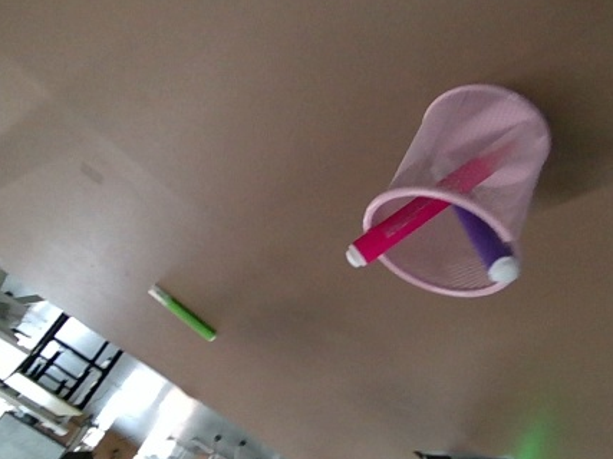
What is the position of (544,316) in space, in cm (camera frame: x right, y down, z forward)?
(20.7, 7.6, 47.9)

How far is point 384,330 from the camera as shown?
2.060 ft

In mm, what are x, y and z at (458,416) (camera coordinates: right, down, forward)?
(199, 245, 711)

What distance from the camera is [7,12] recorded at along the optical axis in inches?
19.82

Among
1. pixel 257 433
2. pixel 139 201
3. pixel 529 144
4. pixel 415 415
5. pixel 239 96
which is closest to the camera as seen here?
pixel 529 144

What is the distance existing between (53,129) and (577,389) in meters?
0.62

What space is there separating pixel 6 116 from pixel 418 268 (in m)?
0.54

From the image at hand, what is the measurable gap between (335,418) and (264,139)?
62.2cm

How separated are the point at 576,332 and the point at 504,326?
6.4 cm

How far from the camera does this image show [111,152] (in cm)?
60.6

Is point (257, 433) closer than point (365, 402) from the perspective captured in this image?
No

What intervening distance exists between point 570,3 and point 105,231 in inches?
25.89

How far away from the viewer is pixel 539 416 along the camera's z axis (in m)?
0.61

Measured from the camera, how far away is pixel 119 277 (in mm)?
894

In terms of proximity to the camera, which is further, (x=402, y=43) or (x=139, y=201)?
(x=139, y=201)

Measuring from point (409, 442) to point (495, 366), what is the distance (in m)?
0.35

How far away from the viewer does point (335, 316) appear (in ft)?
2.15

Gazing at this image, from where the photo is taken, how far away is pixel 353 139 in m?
0.43

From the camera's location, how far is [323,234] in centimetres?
53.8

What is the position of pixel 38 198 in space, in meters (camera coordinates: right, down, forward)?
(-0.390, -0.044, 0.803)

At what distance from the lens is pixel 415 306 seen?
55.9 cm

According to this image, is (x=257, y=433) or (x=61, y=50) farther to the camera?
(x=257, y=433)

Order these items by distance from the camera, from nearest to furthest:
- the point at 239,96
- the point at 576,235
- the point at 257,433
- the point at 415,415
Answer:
the point at 576,235, the point at 239,96, the point at 415,415, the point at 257,433
